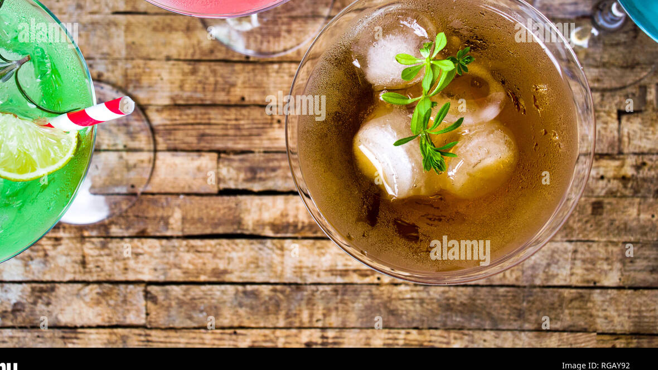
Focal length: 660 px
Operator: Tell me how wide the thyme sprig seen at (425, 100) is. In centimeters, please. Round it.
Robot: 3
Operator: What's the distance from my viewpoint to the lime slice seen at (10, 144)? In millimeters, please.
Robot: 233
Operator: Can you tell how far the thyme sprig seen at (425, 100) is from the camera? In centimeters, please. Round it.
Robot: 22
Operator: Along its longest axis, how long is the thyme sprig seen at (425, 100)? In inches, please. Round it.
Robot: 2
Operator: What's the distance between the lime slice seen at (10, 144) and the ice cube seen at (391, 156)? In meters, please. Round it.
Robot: 0.13
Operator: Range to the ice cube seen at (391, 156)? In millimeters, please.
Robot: 233
